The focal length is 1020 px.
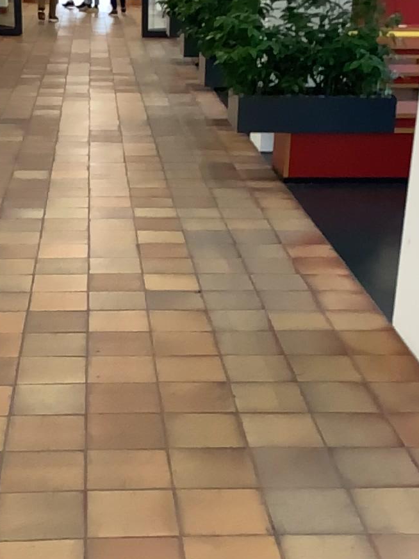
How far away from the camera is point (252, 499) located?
113 inches

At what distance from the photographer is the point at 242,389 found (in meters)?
3.56

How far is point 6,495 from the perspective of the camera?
2830 millimetres

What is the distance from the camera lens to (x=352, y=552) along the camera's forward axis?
104 inches

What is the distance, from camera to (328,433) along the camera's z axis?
3.28 m

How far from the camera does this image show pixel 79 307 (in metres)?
4.22

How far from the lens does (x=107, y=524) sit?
8.91 ft

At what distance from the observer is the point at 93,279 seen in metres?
4.54

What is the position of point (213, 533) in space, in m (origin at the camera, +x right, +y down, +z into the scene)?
(0.01, 0.68, 2.69)

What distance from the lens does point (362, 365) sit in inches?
150
